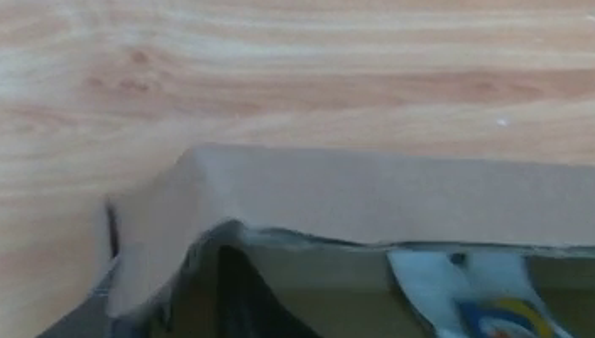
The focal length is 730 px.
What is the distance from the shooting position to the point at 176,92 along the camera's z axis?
0.838ft

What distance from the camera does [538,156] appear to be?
11.99 inches

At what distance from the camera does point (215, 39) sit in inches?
10.53

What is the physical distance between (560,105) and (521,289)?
96mm

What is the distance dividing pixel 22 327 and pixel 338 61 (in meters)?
0.151

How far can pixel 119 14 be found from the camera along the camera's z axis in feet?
0.840

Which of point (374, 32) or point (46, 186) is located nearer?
point (46, 186)

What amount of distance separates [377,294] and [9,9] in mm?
157

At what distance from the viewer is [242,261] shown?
0.441 ft

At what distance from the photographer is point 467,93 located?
30.1cm

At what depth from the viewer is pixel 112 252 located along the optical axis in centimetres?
23.0

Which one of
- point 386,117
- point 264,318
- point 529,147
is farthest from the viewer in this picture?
point 529,147

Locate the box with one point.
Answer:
(475, 200)

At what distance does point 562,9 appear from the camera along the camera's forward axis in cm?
33.4

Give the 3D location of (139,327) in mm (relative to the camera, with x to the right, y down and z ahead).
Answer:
(-23, 22, 102)

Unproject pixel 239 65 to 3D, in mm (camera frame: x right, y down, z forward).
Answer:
(-22, -38, 268)

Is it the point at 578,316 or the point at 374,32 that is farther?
the point at 374,32
